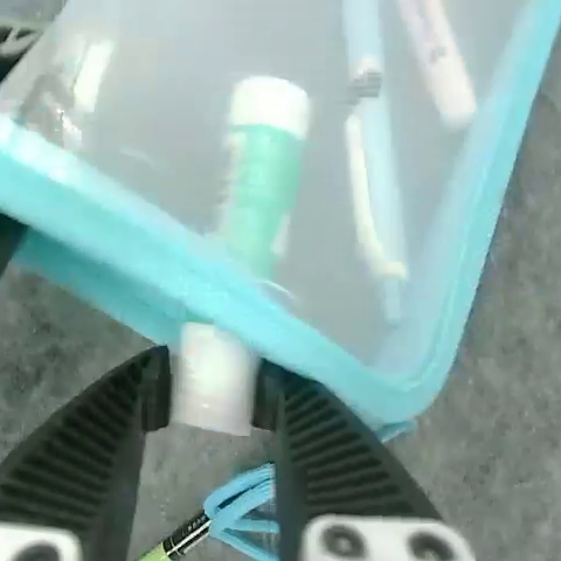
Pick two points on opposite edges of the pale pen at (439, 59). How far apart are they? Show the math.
True size ≈ 1.8 cm
Opposite edges: (418, 67), (459, 53)
Size in pixels = √((459 − 418)² + (67 − 53)²) = 43 px
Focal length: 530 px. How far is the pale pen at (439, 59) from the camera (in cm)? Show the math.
Distance from the camera = focal length × true size ÷ size in pixels = 530 × 1.8 ÷ 43 = 22.2 cm
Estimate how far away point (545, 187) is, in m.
0.228
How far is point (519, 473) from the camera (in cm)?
24.7
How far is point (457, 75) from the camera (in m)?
0.219
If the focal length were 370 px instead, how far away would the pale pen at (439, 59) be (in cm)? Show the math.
Distance from the camera = focal length × true size ÷ size in pixels = 370 × 1.8 ÷ 43 = 15.5 cm
